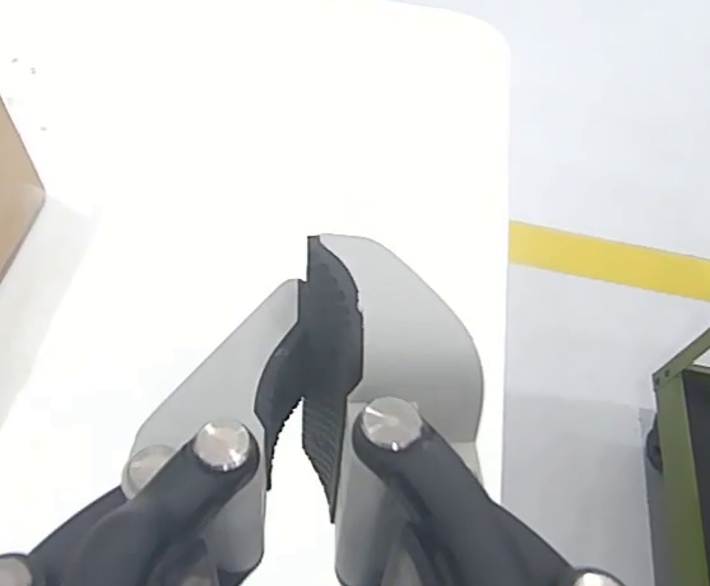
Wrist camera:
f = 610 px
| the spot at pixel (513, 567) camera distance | 72 mm. |
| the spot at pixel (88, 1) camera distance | 491 mm. |
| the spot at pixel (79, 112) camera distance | 425 mm. |
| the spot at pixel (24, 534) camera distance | 278 mm. |
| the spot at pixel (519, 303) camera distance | 1162 mm. |
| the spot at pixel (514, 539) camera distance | 78 mm. |
